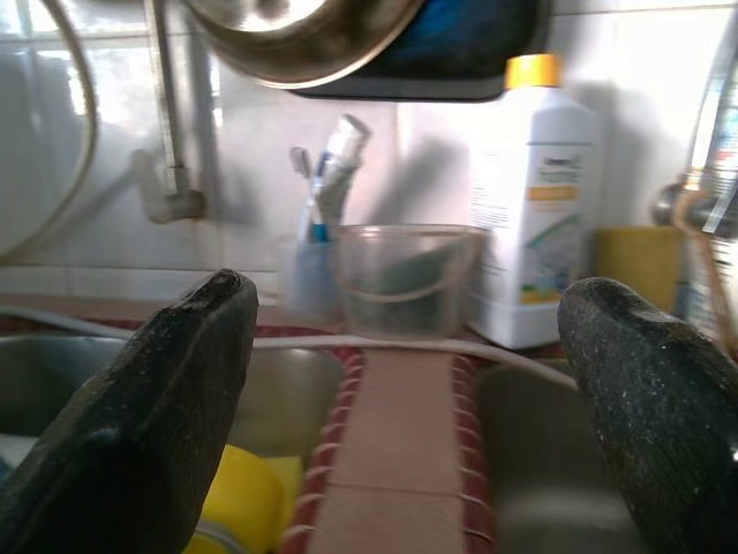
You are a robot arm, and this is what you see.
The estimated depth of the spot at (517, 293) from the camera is 36.3 cm.
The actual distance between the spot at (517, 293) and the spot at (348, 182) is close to 16.8 cm.
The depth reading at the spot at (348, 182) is 40.1 cm.
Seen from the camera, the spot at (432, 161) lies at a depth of 44.9 cm.
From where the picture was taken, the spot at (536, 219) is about 35.0 cm away.
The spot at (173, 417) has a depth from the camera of 6.2 cm.
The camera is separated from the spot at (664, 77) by 40.5 cm.
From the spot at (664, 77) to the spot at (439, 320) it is 29.4 cm.
